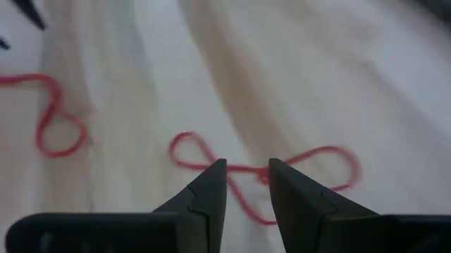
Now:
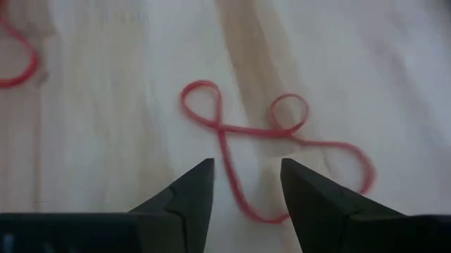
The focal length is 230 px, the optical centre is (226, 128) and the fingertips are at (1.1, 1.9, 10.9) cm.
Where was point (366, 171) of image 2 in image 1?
[351, 167]
